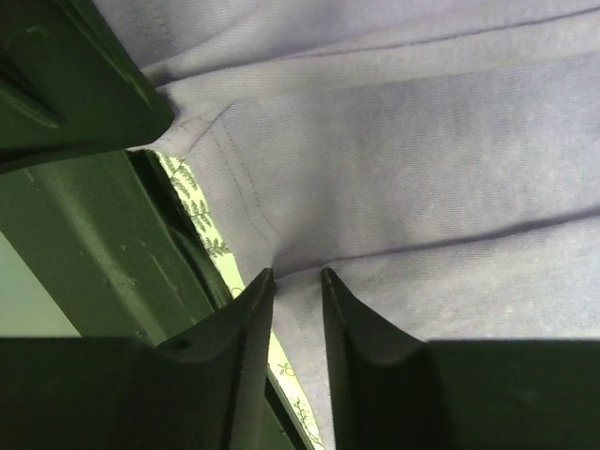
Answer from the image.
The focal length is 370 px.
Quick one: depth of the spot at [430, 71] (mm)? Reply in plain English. The spot at [430, 71] sits about 103 millimeters away.
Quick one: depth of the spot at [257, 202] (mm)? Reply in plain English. The spot at [257, 202] sits about 145 millimeters away.
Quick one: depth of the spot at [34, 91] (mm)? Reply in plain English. The spot at [34, 91] sits about 79 millimeters away.
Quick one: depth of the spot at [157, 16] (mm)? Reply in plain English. The spot at [157, 16] sits about 120 millimeters away.
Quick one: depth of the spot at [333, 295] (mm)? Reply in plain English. The spot at [333, 295] sits about 111 millimeters away.
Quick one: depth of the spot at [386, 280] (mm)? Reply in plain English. The spot at [386, 280] sits about 139 millimeters away.
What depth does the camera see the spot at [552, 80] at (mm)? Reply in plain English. Around 96 millimeters.
